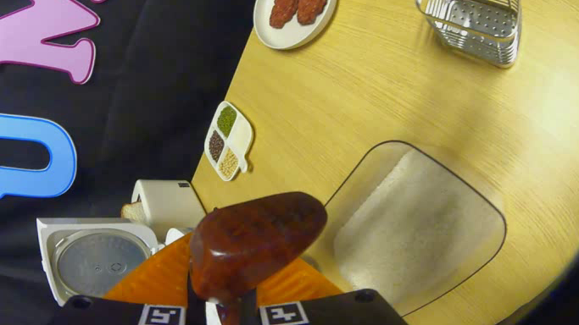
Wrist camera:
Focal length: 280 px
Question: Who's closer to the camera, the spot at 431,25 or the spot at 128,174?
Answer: The spot at 431,25

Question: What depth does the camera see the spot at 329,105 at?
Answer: About 15.8 in

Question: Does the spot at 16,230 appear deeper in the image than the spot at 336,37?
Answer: Yes

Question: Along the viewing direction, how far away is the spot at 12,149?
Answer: About 16.1 in

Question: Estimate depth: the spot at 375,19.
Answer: About 12.8 in

